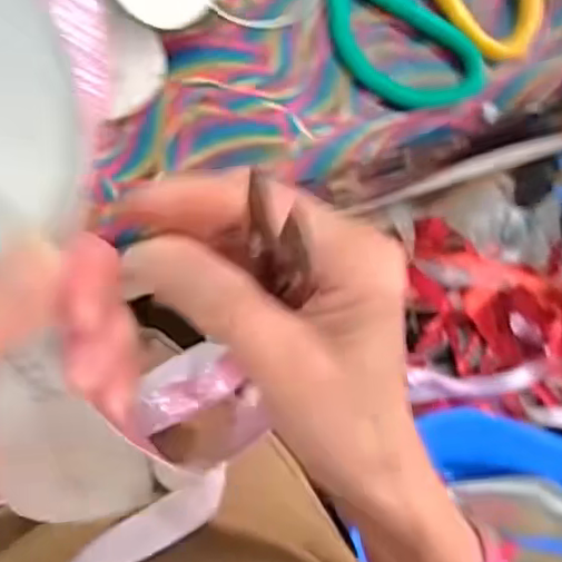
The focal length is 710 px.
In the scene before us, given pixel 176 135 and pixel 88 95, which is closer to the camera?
pixel 88 95

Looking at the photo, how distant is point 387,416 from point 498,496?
89.2 cm

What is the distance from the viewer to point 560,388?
1.058 metres

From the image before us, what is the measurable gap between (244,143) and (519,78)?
0.479ft

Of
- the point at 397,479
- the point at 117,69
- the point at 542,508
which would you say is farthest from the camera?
the point at 542,508

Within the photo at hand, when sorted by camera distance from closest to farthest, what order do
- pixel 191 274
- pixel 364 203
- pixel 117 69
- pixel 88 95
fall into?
pixel 88 95 → pixel 191 274 → pixel 117 69 → pixel 364 203

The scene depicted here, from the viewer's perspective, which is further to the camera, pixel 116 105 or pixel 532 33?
pixel 532 33

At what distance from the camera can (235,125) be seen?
1.185 feet

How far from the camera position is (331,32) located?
37.0 centimetres

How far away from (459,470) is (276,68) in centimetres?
80.0

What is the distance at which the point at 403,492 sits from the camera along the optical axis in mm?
254

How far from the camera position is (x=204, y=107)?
0.360 meters

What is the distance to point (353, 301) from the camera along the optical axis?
0.221 metres

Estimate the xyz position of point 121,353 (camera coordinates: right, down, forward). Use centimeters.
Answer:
(-5.1, 2.3, 22.1)

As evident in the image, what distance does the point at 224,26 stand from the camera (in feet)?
1.214

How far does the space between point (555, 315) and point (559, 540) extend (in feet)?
1.027

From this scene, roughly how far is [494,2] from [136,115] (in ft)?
0.658

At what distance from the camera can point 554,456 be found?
98.1 cm

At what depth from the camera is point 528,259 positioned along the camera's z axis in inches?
43.72

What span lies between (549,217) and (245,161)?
0.833m

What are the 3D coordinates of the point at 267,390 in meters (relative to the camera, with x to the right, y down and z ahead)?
(-0.005, 0.034, 0.223)

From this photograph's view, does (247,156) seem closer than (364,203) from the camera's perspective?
Yes

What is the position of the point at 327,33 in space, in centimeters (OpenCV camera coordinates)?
(2.4, -12.8, 37.0)
